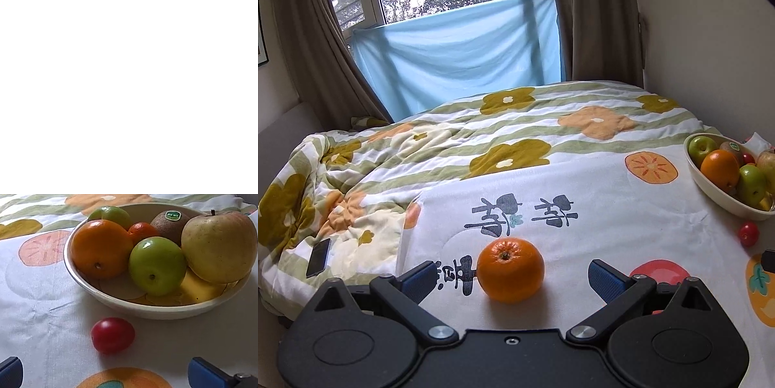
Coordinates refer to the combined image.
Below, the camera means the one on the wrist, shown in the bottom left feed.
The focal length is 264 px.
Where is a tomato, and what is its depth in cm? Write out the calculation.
Position in the image: (113, 335)
Endpoints: (91, 340), (134, 330)
Size in the image = sqrt((134 - 91)^2 + (340 - 330)^2) = 44 px
Actual size: about 3.6 cm
Distance = focal length * actual size / size in the image = 264 * 3.6 / 44 = 21.6 cm
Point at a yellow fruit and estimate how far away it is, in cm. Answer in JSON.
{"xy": [220, 247], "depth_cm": 19.7}
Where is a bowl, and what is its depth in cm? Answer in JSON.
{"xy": [155, 309], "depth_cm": 20.1}
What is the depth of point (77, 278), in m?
0.23
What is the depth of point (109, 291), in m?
0.26
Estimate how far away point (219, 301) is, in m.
0.20
